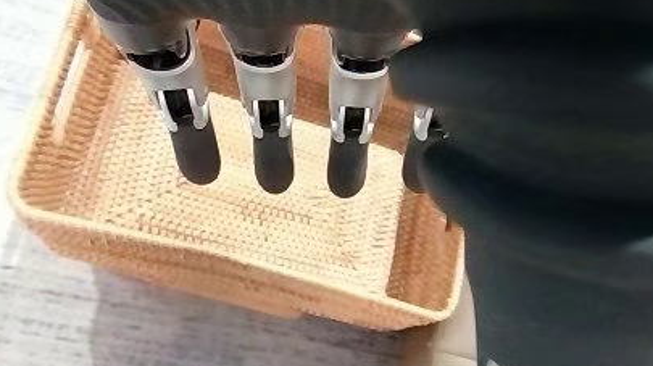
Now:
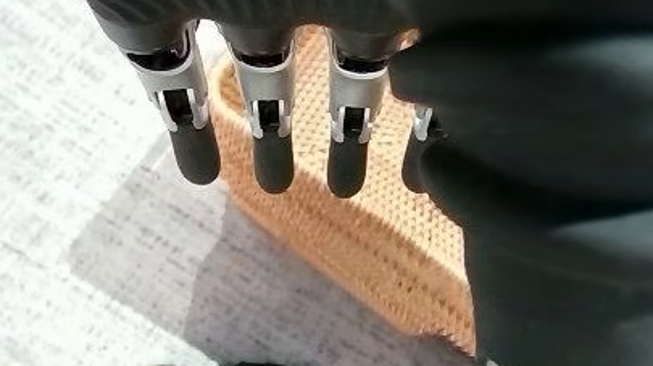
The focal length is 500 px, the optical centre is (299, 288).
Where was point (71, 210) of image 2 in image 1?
out of view
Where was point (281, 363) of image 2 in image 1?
out of view
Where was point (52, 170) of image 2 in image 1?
out of view
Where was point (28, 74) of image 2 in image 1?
out of view
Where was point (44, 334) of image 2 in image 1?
out of view
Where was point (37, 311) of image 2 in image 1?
out of view
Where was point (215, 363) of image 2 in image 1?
out of view
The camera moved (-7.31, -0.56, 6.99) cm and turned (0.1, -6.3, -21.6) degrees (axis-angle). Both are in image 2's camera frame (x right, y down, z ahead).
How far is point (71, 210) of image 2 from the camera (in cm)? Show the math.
In image 1: out of view, so can't triangulate
Estimated depth ≈ 50.7 cm
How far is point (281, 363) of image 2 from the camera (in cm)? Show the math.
In image 1: out of view, so can't triangulate
Estimated depth ≈ 52.2 cm
